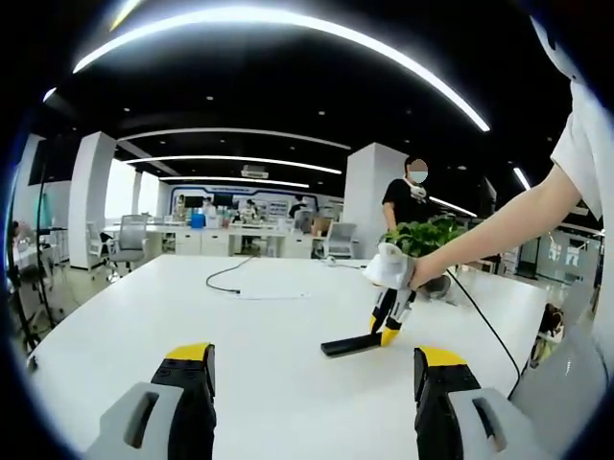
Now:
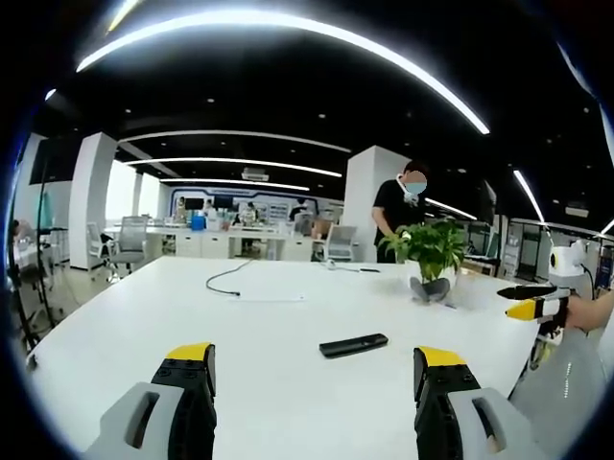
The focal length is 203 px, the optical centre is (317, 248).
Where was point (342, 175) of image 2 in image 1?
[342, 172]
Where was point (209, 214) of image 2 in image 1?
[209, 211]
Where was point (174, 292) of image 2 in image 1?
[173, 291]
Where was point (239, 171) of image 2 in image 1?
[239, 168]
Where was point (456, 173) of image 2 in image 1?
[456, 171]
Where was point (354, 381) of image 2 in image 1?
[355, 380]
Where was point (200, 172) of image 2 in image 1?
[200, 170]
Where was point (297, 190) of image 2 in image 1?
[297, 187]
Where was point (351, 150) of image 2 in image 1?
[351, 148]
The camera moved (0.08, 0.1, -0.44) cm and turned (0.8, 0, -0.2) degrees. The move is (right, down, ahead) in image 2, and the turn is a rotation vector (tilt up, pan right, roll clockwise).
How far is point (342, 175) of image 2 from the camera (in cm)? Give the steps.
Same point in image 1: (342, 172)
Lens distortion: small
Corrected for the turn = (342, 172) rotated by (-0.8, 0, 0.2) degrees = (342, 175)
Parallax in x = 342 - 342 = 0 px, too small to triangulate
Depth ≈ 482.7 cm
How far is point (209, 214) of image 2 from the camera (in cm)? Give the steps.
Same point in image 1: (209, 211)
Lens distortion: too large to triangulate
Depth ≈ 310.0 cm
